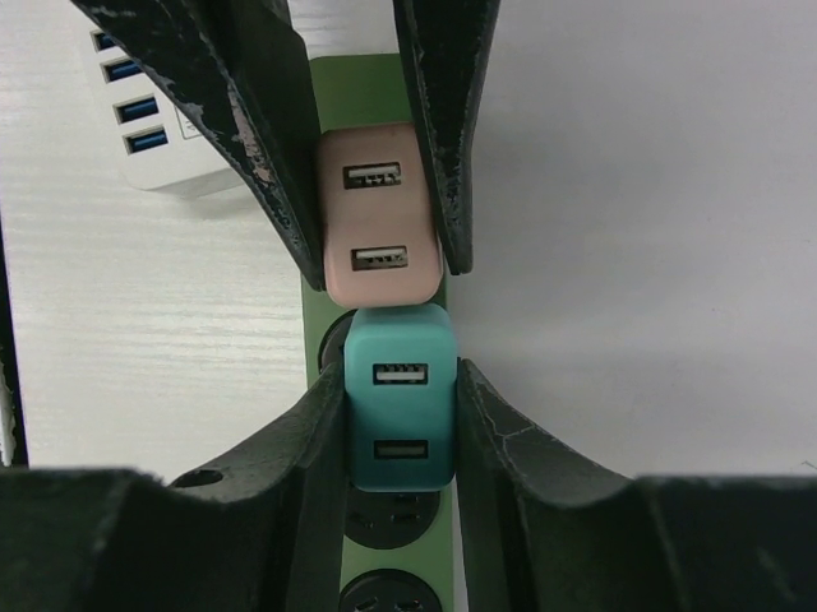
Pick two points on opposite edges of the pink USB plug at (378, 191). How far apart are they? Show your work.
True size ≈ 3.9 cm
Edge pixels: (374, 125), (386, 305)
Apparent size = √((386 − 374)² + (305 − 125)²) = 180 px
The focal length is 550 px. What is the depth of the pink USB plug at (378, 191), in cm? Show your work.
Distance = focal length × true size / apparent size = 550 × 3.9 / 180 = 11.9 cm
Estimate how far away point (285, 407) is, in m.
0.209
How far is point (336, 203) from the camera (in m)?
0.119
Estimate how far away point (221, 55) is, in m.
0.082
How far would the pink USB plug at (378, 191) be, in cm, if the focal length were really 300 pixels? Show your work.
Distance = focal length × true size / apparent size = 300 × 3.9 / 180 = 6.5 cm
